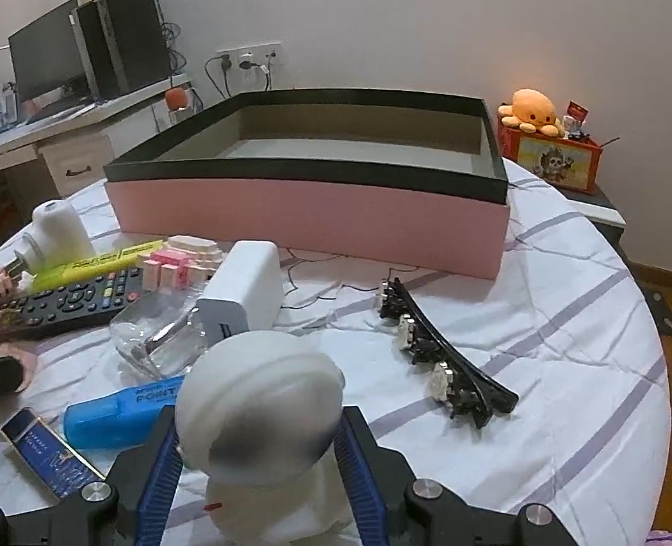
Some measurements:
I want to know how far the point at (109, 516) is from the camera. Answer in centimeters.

5.7 centimeters.

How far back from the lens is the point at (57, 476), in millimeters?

107 millimeters.

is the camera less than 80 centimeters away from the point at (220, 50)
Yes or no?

No.

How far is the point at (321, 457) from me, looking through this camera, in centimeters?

10.0 centimeters.

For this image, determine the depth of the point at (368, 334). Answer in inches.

7.2 inches.

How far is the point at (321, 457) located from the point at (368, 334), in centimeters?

8.9 centimeters.

